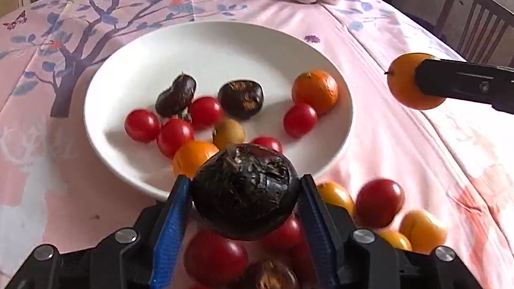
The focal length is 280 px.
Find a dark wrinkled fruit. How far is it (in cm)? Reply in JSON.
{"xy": [246, 192], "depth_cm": 10.3}
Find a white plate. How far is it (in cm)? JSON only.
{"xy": [137, 81], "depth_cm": 29.4}
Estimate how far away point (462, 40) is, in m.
0.764
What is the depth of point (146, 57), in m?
0.312
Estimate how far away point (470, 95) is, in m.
0.104
